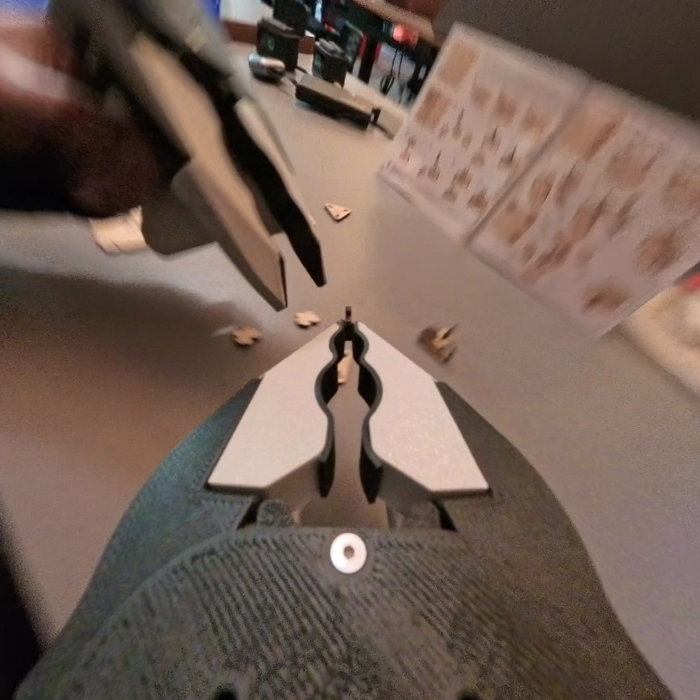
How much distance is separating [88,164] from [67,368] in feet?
0.356

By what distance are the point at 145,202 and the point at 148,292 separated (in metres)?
0.094

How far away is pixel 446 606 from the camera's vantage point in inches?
1.73

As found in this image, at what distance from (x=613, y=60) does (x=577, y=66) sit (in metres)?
0.029

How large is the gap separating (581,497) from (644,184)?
29.2 centimetres

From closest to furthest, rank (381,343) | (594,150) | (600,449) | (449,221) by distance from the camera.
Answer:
(381,343) < (600,449) < (594,150) < (449,221)

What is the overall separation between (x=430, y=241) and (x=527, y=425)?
0.229m

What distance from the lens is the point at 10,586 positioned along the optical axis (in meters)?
0.117

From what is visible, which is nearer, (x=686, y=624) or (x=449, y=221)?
(x=686, y=624)

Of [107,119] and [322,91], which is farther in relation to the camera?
[322,91]

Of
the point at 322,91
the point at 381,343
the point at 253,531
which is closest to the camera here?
the point at 253,531

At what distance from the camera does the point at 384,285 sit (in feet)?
0.915

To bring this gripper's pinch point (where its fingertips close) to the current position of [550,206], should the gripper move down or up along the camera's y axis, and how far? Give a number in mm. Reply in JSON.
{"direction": "up", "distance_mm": 140}

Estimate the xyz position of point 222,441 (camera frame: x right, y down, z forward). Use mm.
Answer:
(-32, 23, 74)

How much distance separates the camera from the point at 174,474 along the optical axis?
0.066 m

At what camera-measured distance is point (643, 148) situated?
0.889ft

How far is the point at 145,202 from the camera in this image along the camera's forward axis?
13.3 cm

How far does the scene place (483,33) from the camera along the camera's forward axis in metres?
0.335

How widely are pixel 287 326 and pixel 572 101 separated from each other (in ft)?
1.172

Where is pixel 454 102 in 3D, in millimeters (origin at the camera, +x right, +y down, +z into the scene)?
(126, -299, 355)

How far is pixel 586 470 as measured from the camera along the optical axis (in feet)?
0.688

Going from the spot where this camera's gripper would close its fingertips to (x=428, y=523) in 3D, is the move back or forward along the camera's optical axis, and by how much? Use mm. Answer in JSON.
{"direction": "back", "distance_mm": 95}

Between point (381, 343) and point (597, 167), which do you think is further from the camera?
point (597, 167)

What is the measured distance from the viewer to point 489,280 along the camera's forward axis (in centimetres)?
33.0

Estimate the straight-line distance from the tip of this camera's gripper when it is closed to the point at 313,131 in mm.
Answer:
437

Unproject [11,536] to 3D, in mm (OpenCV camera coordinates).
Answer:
(-143, 79, 124)

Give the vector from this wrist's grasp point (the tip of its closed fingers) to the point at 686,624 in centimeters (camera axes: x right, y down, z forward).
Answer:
(18.8, 16.8, 1.1)
